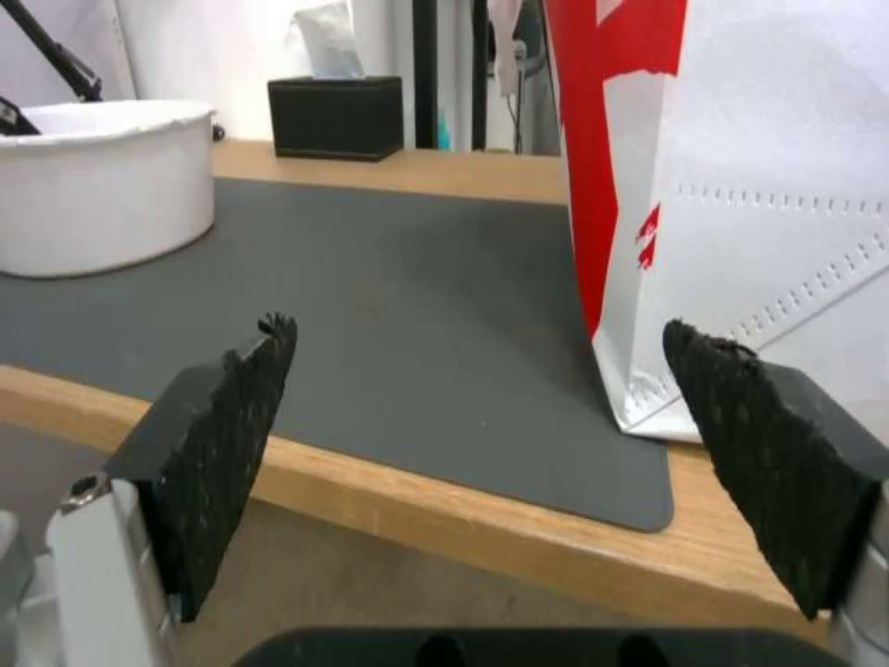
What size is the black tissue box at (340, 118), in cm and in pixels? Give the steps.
Real size: about 22.7 cm
Edges: (273, 120), (402, 118)
Size in the image = sqrt((402 - 273)^2 + (120 - 118)^2) = 129 px
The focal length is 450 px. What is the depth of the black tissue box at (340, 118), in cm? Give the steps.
Distance from the camera = focal length * real size / size in the image = 450 * 22.7 / 129 = 79.2 cm
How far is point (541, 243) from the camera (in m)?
0.449
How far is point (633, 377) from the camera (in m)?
0.225
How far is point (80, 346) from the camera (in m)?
0.321
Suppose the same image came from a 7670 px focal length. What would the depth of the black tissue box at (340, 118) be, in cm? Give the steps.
Distance from the camera = focal length * real size / size in the image = 7670 * 22.7 / 129 = 1349.7 cm
